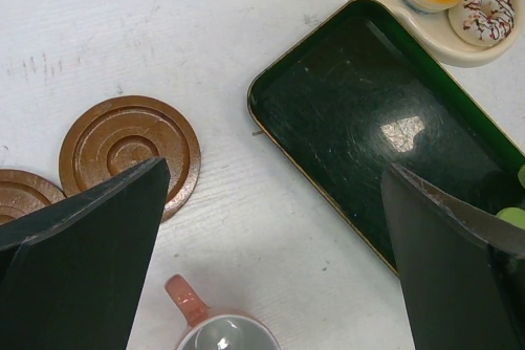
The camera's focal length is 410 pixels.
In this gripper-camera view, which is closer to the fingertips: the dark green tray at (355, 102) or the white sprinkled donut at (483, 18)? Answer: the dark green tray
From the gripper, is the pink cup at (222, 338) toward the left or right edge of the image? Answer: left
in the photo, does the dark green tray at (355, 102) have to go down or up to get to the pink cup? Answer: down
